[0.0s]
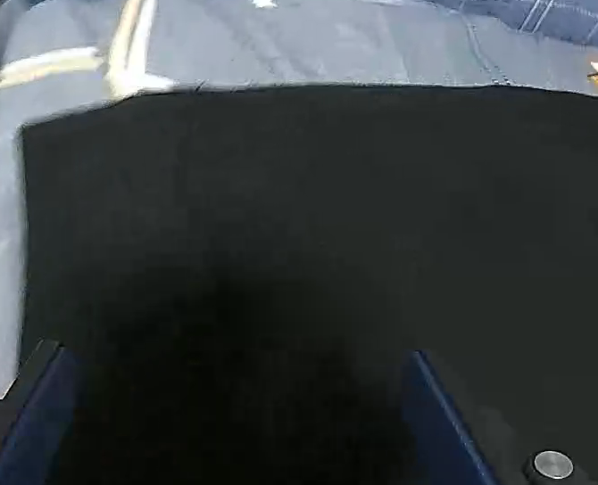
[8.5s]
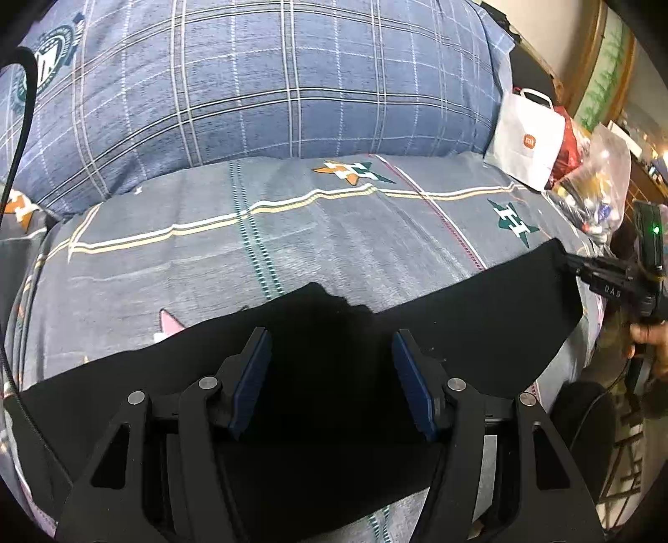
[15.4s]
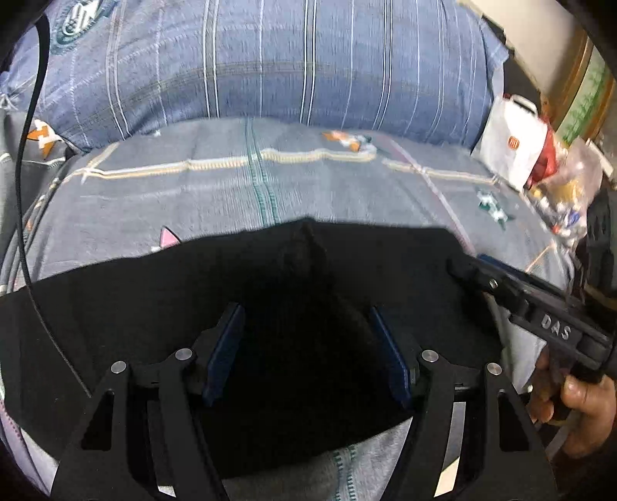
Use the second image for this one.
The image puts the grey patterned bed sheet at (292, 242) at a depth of 22 cm.
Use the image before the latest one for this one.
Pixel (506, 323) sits 18 cm from the camera.
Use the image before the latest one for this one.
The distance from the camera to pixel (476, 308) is 19 cm.
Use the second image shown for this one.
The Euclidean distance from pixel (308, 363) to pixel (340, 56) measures 42 cm.
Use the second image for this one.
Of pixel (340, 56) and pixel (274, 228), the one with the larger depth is pixel (340, 56).
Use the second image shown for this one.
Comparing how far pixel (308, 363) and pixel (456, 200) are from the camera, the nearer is pixel (308, 363).
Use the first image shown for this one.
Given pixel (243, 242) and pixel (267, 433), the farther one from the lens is pixel (243, 242).
